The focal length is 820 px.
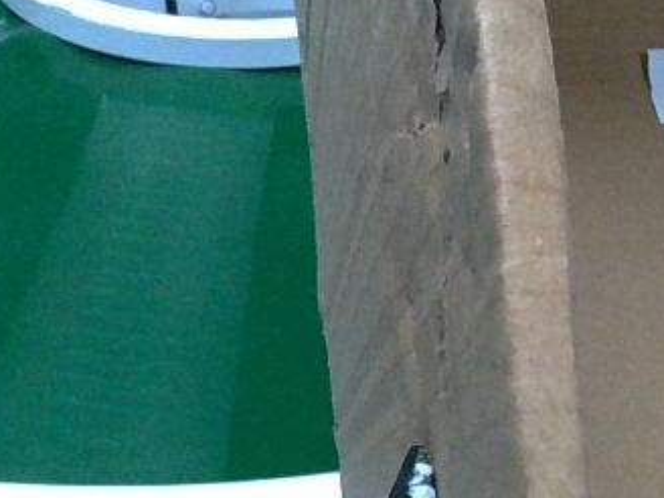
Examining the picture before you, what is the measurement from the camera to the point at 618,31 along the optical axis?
0.307m

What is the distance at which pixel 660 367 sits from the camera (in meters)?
0.252

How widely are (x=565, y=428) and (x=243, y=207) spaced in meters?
0.590

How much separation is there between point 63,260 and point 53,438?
0.159 metres

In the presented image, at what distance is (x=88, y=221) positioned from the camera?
62.3 cm

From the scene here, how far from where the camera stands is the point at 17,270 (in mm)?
577

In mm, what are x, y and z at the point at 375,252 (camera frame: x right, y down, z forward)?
(8, 1, 139)

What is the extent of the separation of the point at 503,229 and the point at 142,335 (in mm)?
491

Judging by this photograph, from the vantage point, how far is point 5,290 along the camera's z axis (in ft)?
1.842

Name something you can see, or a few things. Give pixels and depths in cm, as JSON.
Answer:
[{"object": "conveyor", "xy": [3, 298], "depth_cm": 55.6}]

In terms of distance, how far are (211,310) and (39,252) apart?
140 millimetres

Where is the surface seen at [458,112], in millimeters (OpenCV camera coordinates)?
(11, -12, 73)

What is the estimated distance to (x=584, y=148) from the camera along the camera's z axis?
285 mm

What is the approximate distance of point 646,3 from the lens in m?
0.313

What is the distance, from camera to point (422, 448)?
0.091 meters

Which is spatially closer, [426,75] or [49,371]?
[426,75]

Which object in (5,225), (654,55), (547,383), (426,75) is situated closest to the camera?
(547,383)

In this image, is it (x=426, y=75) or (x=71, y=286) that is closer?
(x=426, y=75)
